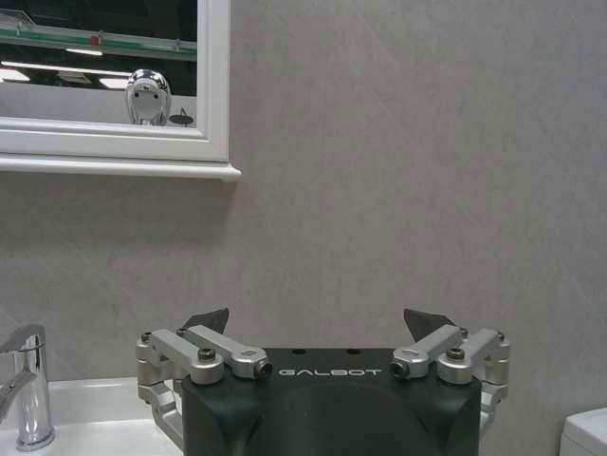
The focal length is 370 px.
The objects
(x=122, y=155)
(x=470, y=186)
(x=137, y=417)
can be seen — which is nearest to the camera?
(x=122, y=155)

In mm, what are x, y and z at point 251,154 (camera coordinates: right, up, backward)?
(-84, 135, -653)

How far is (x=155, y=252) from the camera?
2.086 feet

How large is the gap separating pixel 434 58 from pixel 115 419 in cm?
87.1

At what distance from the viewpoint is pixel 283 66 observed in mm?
647

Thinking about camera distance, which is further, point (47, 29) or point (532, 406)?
point (532, 406)

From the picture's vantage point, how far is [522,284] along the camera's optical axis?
0.768m

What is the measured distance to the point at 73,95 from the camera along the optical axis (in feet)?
1.768

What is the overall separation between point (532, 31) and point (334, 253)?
59.5cm

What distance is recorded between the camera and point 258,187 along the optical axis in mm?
660

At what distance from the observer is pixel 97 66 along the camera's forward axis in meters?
0.541

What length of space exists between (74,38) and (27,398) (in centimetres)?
54.0

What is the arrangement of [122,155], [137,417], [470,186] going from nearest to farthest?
[122,155] → [137,417] → [470,186]

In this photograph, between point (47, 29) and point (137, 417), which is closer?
point (47, 29)

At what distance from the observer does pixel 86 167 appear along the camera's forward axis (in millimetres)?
505

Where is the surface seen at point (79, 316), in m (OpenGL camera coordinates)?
(-0.376, -0.148, -0.620)

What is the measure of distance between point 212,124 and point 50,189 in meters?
0.302

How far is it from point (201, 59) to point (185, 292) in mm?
385

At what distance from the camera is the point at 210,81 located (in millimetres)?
529

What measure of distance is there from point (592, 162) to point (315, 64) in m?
0.628

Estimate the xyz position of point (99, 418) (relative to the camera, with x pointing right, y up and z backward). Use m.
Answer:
(-0.337, -0.318, -0.609)

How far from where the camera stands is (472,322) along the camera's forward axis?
758 mm
